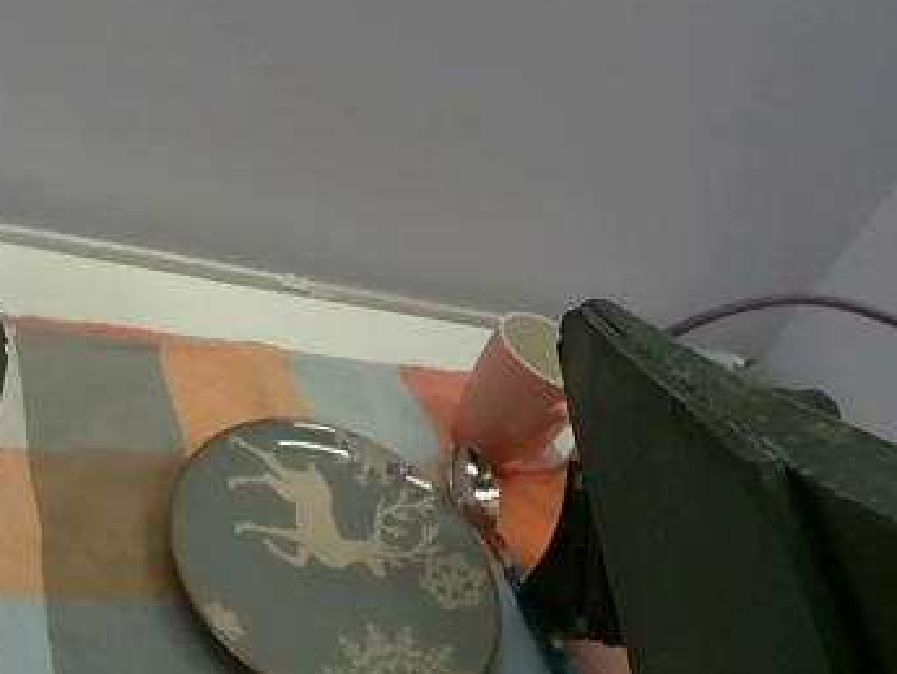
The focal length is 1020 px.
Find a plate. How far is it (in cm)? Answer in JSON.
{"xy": [328, 566], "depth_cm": 60.7}
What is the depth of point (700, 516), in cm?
9.9
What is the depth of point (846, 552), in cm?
7.1
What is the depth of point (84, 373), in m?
0.666
